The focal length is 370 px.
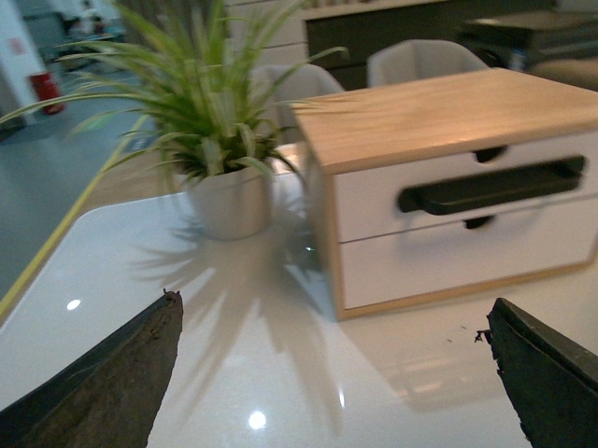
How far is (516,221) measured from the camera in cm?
42.1

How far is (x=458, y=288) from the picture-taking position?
46.4 centimetres

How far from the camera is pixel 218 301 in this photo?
524 mm

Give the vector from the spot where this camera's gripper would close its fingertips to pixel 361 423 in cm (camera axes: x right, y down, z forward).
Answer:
(5.1, 16.6, 25.5)

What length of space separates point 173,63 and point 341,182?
1.077 ft

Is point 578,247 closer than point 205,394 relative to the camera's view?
No

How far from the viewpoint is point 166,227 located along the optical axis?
0.713 meters

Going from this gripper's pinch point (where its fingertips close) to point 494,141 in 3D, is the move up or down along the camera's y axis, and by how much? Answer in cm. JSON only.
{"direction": "up", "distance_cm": 10.7}

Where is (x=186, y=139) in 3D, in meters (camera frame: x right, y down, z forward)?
(-0.165, -0.132, 0.547)

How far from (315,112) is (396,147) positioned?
178mm

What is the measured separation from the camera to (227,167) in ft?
1.853

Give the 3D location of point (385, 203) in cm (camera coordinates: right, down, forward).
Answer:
(8.8, -2.6, 37.7)

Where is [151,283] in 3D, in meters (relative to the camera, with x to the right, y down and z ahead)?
(-0.228, 0.084, 0.577)

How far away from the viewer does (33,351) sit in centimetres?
48.7

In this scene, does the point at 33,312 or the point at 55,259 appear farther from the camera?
the point at 55,259

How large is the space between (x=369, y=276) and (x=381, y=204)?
0.304 feet

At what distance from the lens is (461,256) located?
0.434 meters

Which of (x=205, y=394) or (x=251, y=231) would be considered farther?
(x=251, y=231)

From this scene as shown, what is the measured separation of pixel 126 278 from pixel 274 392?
335 millimetres

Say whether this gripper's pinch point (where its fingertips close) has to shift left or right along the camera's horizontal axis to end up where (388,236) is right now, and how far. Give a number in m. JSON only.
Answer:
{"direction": "right", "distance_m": 0.087}

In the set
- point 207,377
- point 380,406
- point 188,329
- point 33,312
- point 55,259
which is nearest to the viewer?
point 380,406

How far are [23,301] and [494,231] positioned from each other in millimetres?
678

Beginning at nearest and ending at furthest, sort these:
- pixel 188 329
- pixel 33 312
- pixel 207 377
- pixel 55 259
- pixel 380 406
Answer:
pixel 380 406
pixel 207 377
pixel 188 329
pixel 33 312
pixel 55 259

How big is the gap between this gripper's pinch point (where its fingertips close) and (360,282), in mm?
336

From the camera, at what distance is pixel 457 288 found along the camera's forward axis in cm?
46.4

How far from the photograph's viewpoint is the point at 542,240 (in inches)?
17.52

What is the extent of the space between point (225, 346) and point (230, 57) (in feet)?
1.334
